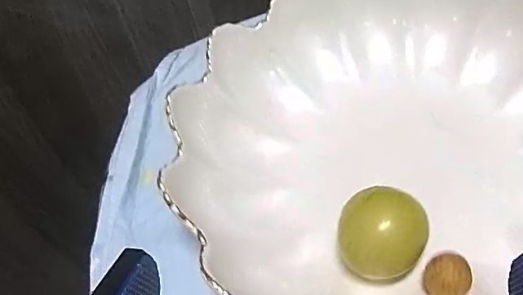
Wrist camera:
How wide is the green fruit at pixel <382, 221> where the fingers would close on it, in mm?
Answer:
The green fruit at pixel <382, 221>: about 45 mm.
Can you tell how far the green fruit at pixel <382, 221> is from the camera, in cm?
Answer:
About 24.2 cm from the camera.
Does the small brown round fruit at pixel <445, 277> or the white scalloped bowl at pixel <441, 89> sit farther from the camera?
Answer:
The more distant is the white scalloped bowl.
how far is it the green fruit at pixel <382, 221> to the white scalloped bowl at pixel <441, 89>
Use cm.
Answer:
Close to 14.6 cm.
